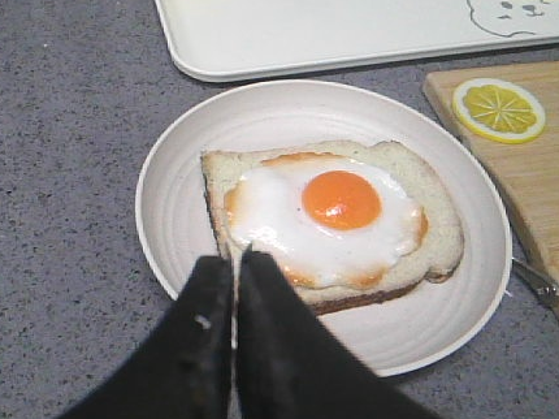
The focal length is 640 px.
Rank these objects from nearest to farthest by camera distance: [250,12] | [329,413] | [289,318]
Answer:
[329,413] < [289,318] < [250,12]

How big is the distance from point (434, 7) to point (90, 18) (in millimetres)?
279

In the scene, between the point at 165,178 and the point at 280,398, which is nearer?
the point at 280,398

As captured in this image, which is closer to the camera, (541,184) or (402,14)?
(541,184)

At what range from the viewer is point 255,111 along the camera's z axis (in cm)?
40.3

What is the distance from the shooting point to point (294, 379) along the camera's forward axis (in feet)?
0.248

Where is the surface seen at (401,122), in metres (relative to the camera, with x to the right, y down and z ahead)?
(0.075, -0.054, 0.399)

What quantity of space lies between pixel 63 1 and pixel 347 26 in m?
0.225

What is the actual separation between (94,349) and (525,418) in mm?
200

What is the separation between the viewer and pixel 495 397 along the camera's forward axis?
316mm

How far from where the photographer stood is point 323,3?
513 mm

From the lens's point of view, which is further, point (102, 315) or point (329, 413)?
point (102, 315)

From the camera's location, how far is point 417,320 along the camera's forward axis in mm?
331

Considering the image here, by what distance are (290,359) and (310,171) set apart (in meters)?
0.282

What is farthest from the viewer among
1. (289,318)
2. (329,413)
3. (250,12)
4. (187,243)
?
(250,12)

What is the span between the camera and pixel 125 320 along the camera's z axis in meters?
0.316

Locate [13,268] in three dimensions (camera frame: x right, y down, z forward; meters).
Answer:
(-0.137, 0.031, 0.326)

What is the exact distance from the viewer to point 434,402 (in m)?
0.310

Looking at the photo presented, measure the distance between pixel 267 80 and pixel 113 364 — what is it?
0.755 feet

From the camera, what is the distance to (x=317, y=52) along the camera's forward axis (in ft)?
1.536

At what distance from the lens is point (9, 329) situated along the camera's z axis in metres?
0.305

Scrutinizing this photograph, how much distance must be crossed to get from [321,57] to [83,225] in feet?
0.716

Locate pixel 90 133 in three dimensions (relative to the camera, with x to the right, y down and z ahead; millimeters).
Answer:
(-120, -48, 394)
